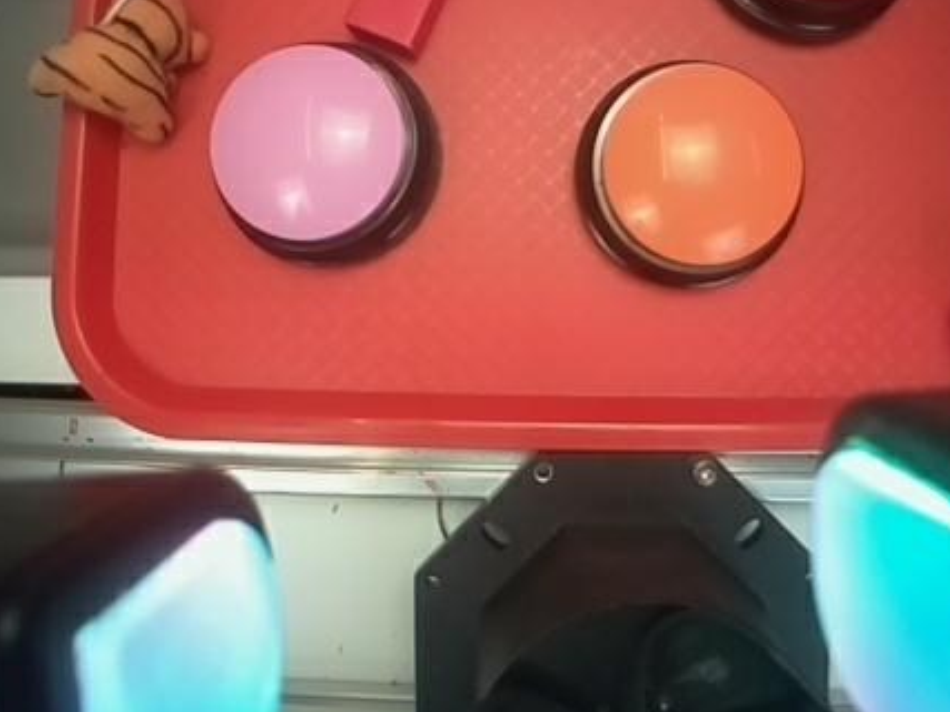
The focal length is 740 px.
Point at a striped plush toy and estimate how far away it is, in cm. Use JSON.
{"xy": [121, 58], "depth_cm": 25.4}
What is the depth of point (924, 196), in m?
0.288
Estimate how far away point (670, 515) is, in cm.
26.0
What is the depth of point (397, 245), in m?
0.283
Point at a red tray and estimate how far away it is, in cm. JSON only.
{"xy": [546, 348], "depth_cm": 28.3}
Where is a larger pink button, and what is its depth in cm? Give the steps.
Pixel: (317, 145)
Edges: (210, 143), (410, 143)
Size in the image = 410 − 210 = 200 px
Actual size ≈ 7.0 cm
Depth = focal length × actual size ÷ size in the image = 740 × 7.0 ÷ 200 = 25.9 cm
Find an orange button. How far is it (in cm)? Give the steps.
Pixel: (695, 163)
Edges: (577, 174), (804, 174)
Size in the image = 804 − 577 = 227 px
Actual size ≈ 7.9 cm
Depth = focal length × actual size ÷ size in the image = 740 × 7.9 ÷ 227 = 25.8 cm
